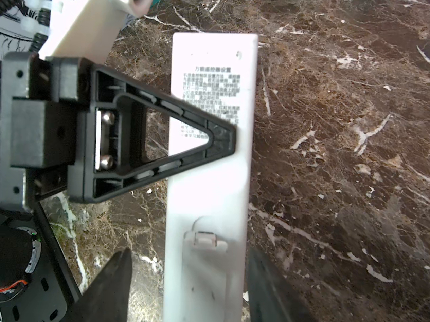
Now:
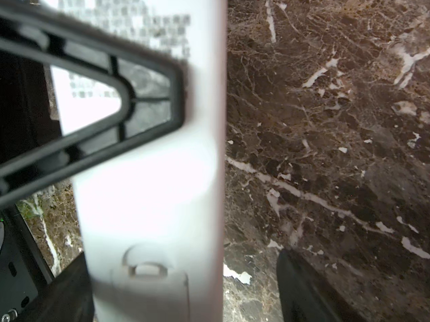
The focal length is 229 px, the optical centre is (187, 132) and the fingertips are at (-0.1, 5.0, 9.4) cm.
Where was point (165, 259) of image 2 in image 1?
[216, 229]
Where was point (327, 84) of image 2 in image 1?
[308, 148]
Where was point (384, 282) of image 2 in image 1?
[356, 301]
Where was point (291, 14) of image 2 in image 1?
[281, 97]
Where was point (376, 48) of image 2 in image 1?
[340, 125]
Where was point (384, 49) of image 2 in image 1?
[346, 126]
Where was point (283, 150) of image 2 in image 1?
[277, 194]
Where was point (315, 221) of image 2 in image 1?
[302, 250]
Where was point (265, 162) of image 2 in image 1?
[263, 203]
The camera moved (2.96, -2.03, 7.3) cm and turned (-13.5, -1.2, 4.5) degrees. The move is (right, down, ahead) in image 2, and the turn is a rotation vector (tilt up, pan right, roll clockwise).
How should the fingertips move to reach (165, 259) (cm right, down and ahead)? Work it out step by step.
Match in image 1: (216, 229)
Lens distortion: small
With the camera's turn undone = (216, 229) rotated by (13.5, 1.2, -4.5) degrees = (224, 168)
Parallax in y = 168 - 259 = -91 px
Pixels from centre = 168 - 132 = 36 px
Depth = (focal length * move down - pixels from centre * move ahead) / parallax = (229 * (-2.03) - 36 * 7.3) / (-91) = (-464.87 - 262.8) / (-91) = -727.67 / (-91) = 8.0 cm
Right of the camera: about -0.8 cm
Down from the camera: about 4.2 cm
From the fingertips = (right, down, depth) - fingertips = (-0.8, 4.2, 8.0) - (-0.1, 5.0, 9.4) = (-0.7, -0.8, -1.4) cm
Between the fingers? maybe
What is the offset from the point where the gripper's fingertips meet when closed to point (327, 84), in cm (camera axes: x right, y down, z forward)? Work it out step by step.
Match in image 1: (308, 148)
Lens distortion: small
With the camera's turn undone = (308, 148) rotated by (13.5, 1.2, -4.5) degrees = (315, 83)
Parallax in x = 315 - 327 = -12 px
Pixels from centre = 315 - 187 = 128 px
Depth = (focal length * move right - pixels from centre * move ahead) / parallax = (229 * 2.96 - 128 * 7.3) / (-12) = (677.84 - 934.4) / (-12) = -256.56 / (-12) = 21.4 cm
Right of the camera: about 13.2 cm
Down from the camera: about -4.2 cm
From the fingertips = (right, down, depth) - fingertips = (13.2, -4.2, 21.4) - (-0.1, 5.0, 9.4) = (13.3, -9.2, 12.0) cm
Between the fingers? no
